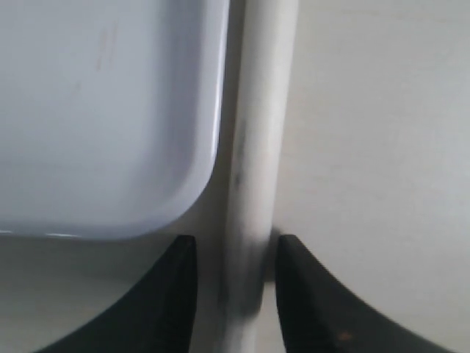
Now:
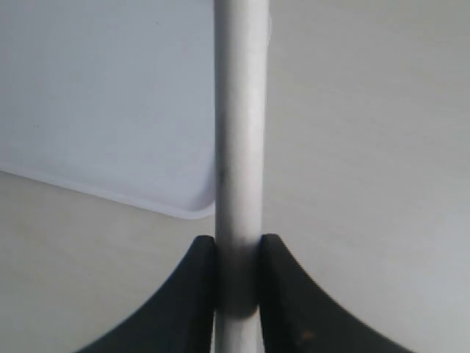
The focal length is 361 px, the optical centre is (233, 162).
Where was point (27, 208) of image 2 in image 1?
out of view
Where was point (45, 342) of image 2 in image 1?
out of view
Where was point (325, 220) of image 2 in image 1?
[467, 143]
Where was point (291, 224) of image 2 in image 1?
[373, 173]
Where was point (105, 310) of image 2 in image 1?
out of view
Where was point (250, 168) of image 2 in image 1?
moved
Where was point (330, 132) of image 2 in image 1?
out of view
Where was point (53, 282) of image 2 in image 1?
out of view
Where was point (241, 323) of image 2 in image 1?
moved
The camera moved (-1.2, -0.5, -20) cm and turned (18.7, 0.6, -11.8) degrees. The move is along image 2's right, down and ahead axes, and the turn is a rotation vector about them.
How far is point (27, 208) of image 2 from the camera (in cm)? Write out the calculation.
In image 1: out of view, so can't triangulate
Depth by eye ~ 29.5 cm
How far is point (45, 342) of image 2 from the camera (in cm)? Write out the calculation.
In image 1: out of view, so can't triangulate
Depth by eye ~ 29.1 cm
